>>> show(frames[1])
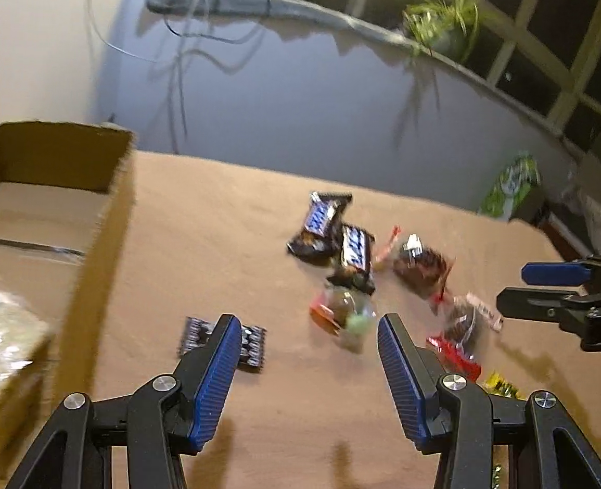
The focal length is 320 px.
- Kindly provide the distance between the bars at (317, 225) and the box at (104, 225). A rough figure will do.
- distance from the bars at (317, 225) to the box at (104, 225) is roughly 17cm
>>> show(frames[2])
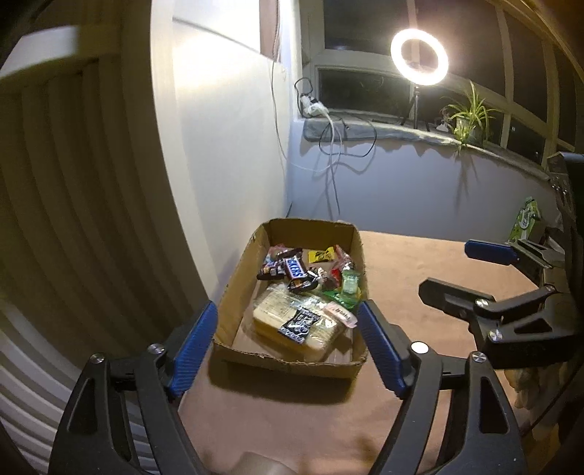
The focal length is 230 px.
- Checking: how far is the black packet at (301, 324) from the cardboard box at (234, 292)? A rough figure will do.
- The distance separating the black packet at (301, 324) and the cardboard box at (234, 292) is roughly 10cm.
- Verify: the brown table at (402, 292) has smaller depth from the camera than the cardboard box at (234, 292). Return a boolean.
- false
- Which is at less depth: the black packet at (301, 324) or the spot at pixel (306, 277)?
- Between the spot at pixel (306, 277) and the black packet at (301, 324), the nearer to the camera turns out to be the black packet at (301, 324).
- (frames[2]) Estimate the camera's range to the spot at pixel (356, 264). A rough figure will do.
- The estimated depth of the spot at pixel (356, 264) from the camera is 34cm.
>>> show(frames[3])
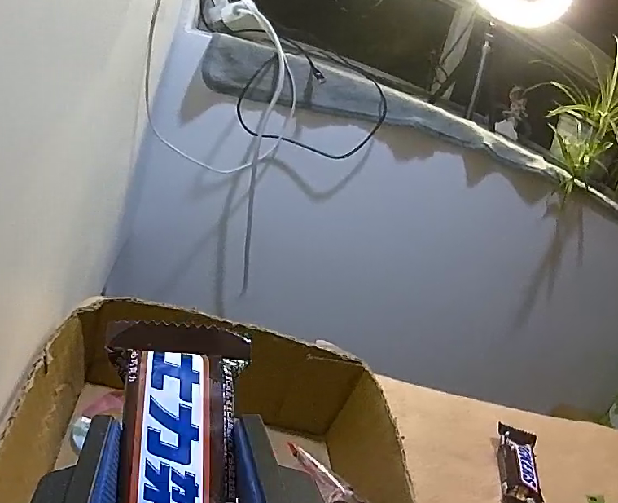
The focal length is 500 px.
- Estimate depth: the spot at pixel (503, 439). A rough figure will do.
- Looking through the camera, the spot at pixel (503, 439) is about 35cm away.
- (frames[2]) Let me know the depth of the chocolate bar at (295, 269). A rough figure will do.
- The z-distance from the camera to the chocolate bar at (295, 269) is 29cm.
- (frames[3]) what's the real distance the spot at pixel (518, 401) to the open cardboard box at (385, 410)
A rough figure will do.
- The real-world distance between the spot at pixel (518, 401) and the open cardboard box at (385, 410) is approximately 86cm.
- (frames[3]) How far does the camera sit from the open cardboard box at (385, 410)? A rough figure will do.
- The range from the camera to the open cardboard box at (385, 410) is 25cm.
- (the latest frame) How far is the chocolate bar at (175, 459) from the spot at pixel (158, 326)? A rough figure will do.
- From the chocolate bar at (175, 459) to the spot at pixel (158, 326) it is 4cm.
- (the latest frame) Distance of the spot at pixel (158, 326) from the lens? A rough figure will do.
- From the look of it, the spot at pixel (158, 326) is 13cm from the camera.
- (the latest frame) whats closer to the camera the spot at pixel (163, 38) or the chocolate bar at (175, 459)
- Measured from the camera, the closer of the spot at pixel (163, 38) and the chocolate bar at (175, 459) is the chocolate bar at (175, 459).
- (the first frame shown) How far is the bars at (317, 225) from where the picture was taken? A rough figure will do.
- The camera sees the bars at (317, 225) at a depth of 27cm.
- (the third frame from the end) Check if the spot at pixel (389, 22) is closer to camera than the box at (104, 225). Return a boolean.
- false
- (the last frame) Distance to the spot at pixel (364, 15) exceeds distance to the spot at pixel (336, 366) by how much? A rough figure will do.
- The camera's distance to the spot at pixel (364, 15) is greater than its distance to the spot at pixel (336, 366) by 107cm.
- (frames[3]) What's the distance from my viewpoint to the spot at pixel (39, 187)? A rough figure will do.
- The spot at pixel (39, 187) sits 24cm from the camera.
